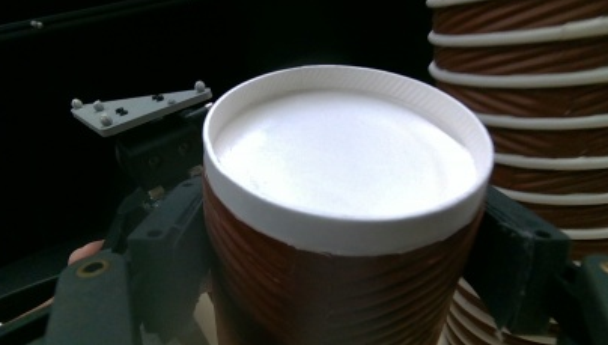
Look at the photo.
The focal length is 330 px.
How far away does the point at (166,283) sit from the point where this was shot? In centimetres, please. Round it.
7 cm
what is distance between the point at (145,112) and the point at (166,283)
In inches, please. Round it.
5 in
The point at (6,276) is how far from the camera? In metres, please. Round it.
0.39 m
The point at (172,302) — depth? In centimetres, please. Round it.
7 cm
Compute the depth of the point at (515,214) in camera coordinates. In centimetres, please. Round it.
7 cm
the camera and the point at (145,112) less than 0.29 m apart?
yes
